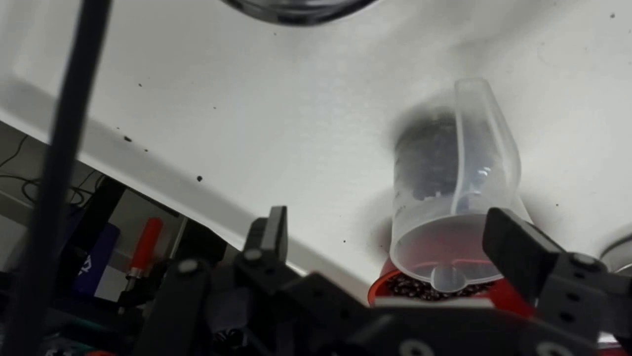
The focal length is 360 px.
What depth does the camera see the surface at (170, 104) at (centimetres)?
Approximately 26.1 centimetres.
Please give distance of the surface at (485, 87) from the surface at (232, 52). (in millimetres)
Around 159 millimetres.
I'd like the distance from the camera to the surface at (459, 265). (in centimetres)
Somewhere near 22.5 centimetres.
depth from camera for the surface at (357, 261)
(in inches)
Its depth is about 16.3 inches.
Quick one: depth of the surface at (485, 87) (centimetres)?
It's roughly 22.3 centimetres from the lens.
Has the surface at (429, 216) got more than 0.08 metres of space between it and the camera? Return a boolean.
True
